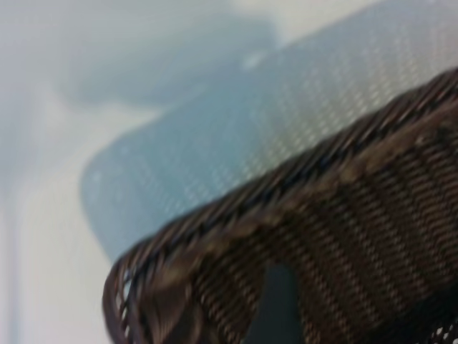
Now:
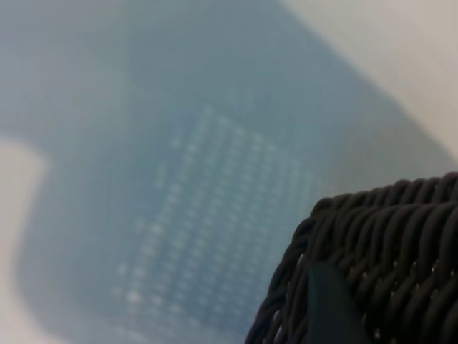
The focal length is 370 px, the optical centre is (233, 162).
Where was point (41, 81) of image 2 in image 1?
[110, 150]
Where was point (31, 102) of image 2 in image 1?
[108, 168]
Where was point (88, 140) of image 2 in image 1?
[156, 182]
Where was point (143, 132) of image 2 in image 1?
[195, 161]
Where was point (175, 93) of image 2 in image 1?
[212, 119]
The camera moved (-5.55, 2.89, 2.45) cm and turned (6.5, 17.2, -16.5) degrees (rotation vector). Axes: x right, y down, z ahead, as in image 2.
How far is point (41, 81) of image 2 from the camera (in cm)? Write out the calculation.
In image 1: (110, 150)
Lens distortion: small
With the camera's turn undone = (110, 150) rotated by (-6.5, -17.2, 16.5) degrees = (-25, 135)
Parallax in x = -25 - 41 = -66 px
Pixels from centre = -25 - 233 = -258 px
Depth = (focal length * move right - pixels from centre * move ahead) / parallax = (370 * (-5.55) - (-258) * 2.45) / (-66) = (-2053.5 - (-632.1)) / (-66) = -1421.4 / (-66) = 21.5 cm
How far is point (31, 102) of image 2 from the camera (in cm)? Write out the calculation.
In image 1: (108, 168)
Lens distortion: small
With the camera's turn undone = (108, 168) rotated by (-6.5, -17.2, 16.5) degrees = (-36, 155)
Parallax in x = -36 - 31 = -67 px
Pixels from centre = -36 - 233 = -269 px
Depth = (focal length * move right - pixels from centre * move ahead) / parallax = (370 * (-5.55) - (-269) * 2.45) / (-67) = (-2053.5 - (-659.05)) / (-67) = -1394.45 / (-67) = 20.8 cm
